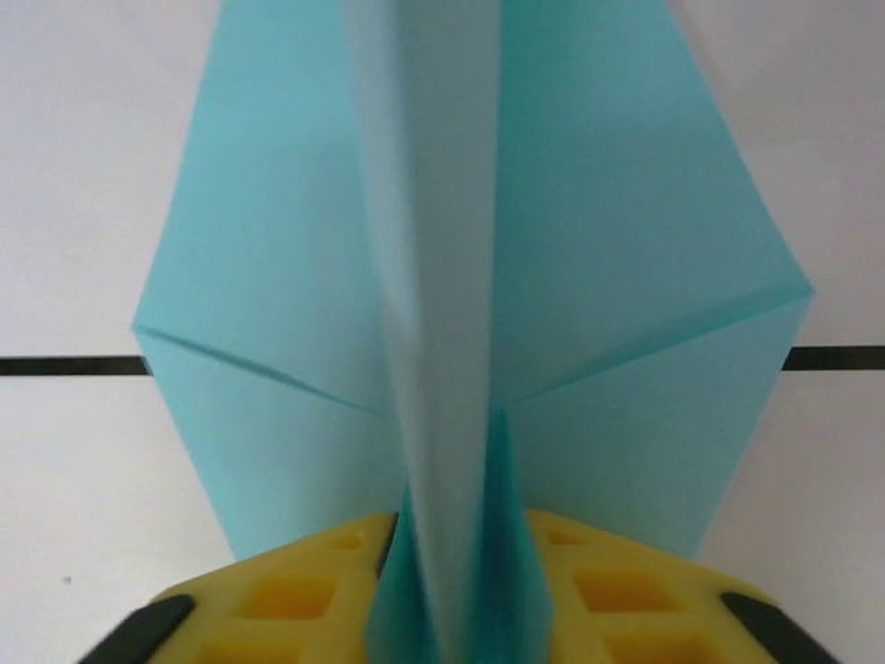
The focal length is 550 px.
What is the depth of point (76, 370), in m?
0.109
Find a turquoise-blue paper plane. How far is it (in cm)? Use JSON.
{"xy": [643, 291], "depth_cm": 8.9}
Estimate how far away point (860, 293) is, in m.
0.089
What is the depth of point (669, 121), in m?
0.089
